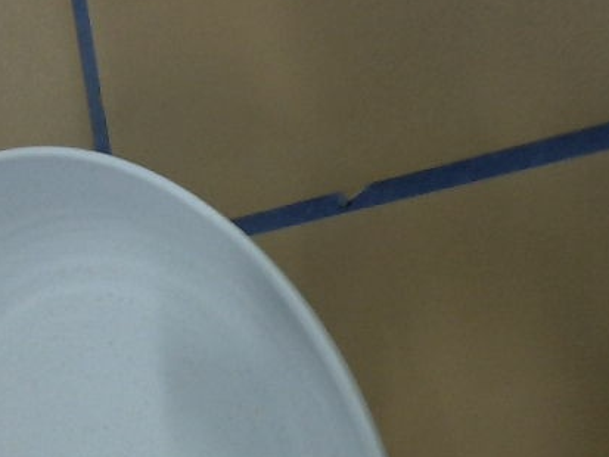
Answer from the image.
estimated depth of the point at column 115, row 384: 8.0 inches.
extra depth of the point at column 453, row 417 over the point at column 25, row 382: 2.3 inches.
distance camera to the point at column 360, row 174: 11.6 inches.
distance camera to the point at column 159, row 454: 7.8 inches.
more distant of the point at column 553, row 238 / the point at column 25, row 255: The point at column 553, row 238.
